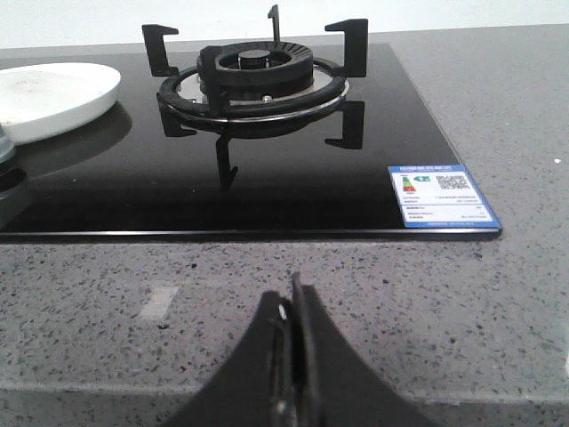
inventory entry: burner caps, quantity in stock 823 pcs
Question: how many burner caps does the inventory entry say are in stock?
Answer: the entry says there are 823 pcs in stock.

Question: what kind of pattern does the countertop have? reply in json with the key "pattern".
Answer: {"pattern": "speckled"}

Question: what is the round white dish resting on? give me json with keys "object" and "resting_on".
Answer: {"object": "round white dish", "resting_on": "black glass cooktop"}

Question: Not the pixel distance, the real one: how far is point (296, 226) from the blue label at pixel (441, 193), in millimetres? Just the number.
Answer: 87

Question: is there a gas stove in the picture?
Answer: yes, there's a gas stove in the picture.

